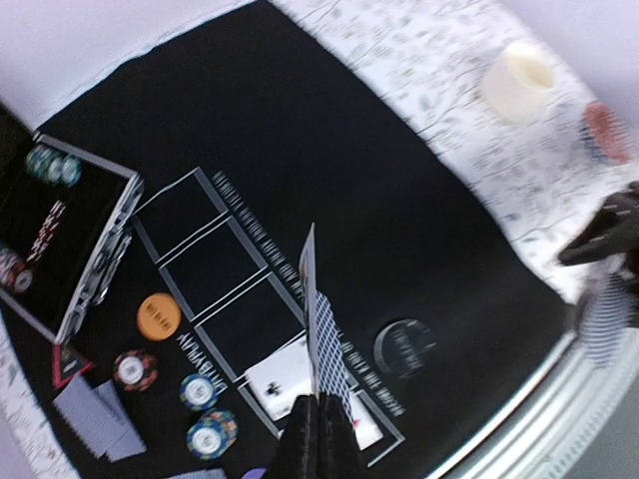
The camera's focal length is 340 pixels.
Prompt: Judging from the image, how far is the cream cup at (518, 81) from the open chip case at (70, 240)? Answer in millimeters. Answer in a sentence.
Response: The distance of the cream cup at (518, 81) from the open chip case at (70, 240) is about 598mm.

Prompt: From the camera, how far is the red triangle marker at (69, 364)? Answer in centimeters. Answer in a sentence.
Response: Measured from the camera, the red triangle marker at (69, 364) is 30cm away.

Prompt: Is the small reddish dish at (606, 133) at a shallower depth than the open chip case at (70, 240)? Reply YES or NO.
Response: NO.

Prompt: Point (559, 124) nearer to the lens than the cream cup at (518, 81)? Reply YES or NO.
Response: NO.

